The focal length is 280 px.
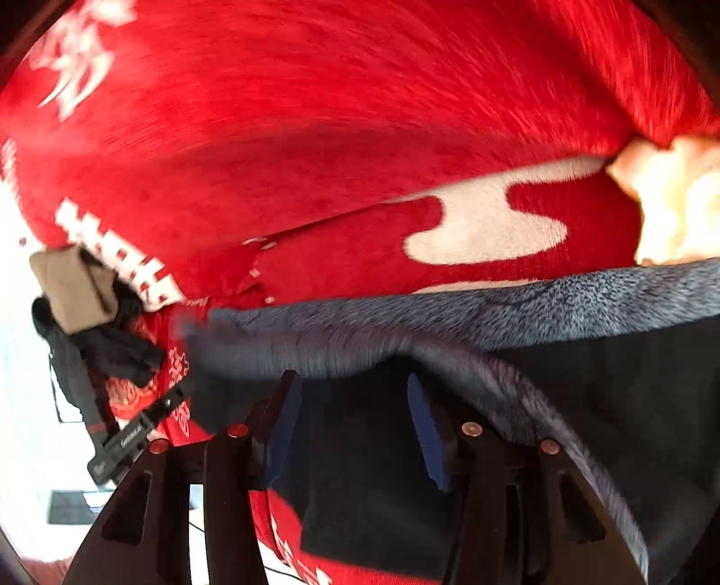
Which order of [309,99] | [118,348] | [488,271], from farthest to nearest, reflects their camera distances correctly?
[118,348] → [488,271] → [309,99]

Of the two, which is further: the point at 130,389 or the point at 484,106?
the point at 130,389

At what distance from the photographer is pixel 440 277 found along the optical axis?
0.169m

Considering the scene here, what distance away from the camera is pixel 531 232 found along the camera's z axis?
0.133 metres

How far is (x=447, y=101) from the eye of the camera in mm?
96

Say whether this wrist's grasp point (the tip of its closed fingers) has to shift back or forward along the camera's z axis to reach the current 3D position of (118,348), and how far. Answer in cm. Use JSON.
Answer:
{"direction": "forward", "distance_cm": 36.4}

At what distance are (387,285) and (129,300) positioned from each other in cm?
64.1

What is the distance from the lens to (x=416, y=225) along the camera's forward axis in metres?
0.173

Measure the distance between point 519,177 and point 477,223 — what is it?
0.133ft

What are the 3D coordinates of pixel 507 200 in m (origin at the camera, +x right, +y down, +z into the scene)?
(0.090, -0.060, 0.138)

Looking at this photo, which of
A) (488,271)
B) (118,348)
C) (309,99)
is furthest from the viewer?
(118,348)

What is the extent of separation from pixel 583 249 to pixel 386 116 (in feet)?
0.418

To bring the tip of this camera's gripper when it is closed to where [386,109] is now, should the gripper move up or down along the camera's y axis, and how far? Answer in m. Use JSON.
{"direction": "up", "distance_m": 0.124}

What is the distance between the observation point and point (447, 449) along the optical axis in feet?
0.237

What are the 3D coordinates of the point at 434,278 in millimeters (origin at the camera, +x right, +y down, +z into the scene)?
(50, -14, 172)

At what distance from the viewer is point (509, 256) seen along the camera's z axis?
0.142 meters

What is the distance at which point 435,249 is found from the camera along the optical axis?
0.169 metres

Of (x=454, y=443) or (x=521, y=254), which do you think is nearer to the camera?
(x=454, y=443)

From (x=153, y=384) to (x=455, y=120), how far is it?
2.693 ft

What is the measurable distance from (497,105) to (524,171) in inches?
2.05

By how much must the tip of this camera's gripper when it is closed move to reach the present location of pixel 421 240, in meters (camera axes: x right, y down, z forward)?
(0.042, -0.075, 0.043)

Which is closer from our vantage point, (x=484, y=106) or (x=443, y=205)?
(x=484, y=106)

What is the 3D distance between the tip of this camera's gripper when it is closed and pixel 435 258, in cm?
9.0

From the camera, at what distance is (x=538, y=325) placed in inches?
5.07

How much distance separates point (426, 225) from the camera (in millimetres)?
170

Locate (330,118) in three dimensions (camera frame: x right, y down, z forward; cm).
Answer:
(-1.2, -8.8, 11.2)

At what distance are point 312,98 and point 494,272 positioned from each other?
135mm
